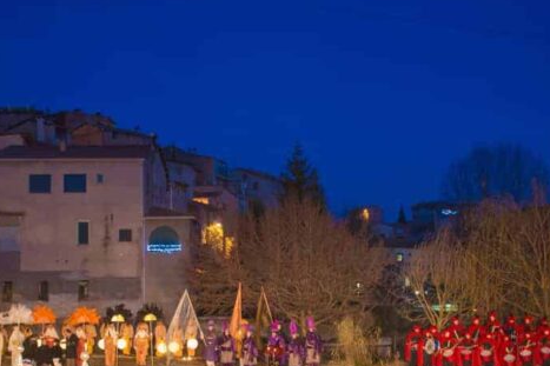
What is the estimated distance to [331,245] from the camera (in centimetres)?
3728

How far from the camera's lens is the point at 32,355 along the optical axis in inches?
946

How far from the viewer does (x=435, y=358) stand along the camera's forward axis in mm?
25426

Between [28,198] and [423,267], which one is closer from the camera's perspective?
[423,267]

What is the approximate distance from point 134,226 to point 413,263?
1752 centimetres

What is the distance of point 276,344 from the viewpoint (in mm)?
24531

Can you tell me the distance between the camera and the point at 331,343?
34.3 meters

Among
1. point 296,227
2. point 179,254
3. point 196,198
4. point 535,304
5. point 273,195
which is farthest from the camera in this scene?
point 273,195

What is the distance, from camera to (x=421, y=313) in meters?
41.0

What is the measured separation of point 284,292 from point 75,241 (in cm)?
1534

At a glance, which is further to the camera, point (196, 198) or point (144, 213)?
point (196, 198)

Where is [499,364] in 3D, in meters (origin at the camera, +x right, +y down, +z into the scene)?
(6.95, 5.61, 24.85)

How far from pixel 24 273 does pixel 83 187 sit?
19.3 ft

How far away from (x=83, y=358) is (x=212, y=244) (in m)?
24.7

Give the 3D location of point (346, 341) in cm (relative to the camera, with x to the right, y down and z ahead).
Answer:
(254, 563, 2852)

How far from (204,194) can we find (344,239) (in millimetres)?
24608

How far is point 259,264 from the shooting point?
39035mm

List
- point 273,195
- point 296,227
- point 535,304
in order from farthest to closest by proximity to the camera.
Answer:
point 273,195 → point 296,227 → point 535,304

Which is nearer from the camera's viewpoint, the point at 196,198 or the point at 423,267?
the point at 423,267

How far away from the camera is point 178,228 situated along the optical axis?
45904mm

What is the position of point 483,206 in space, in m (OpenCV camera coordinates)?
(9.26, 1.06, 36.27)

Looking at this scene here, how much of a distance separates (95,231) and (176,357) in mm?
19023

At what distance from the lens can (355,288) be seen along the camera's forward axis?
37150mm
